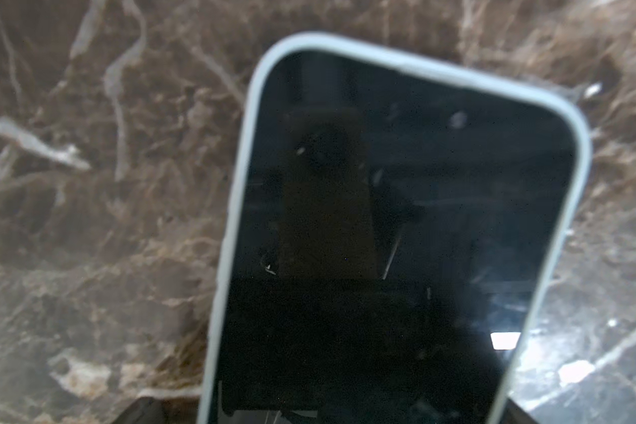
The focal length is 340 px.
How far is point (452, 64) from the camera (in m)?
0.08
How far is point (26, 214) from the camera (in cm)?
8.7
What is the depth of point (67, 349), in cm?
9.3
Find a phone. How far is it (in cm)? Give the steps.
Pixel: (411, 170)
Edge pixels: (218, 275), (525, 327)
Size in the image = √((525 - 218)² + (327 - 275)²) = 311 px
Physical size ≈ 8.0 cm
Depth = focal length × physical size / size in the image = 340 × 8.0 / 311 = 8.7 cm
